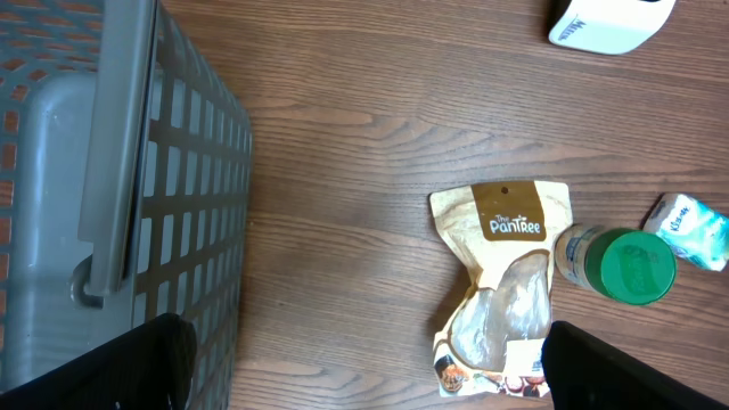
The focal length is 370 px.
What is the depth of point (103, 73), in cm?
12.6
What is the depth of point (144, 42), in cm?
12.7
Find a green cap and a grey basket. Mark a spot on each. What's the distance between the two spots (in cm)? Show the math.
Green cap: pixel (631, 260), depth ≈ 32.0 cm
Grey basket: pixel (128, 144), depth ≈ 12.8 cm
Gap in the image plane ≈ 32.2 cm
Depth gap = 32.0 - 12.8 = 19.2 cm
Distance = sqrt(gap in the image plane^2 + depth gap^2) = sqrt(32.2^2 + 19.2^2) = 37.5 cm
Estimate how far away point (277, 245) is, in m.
0.409
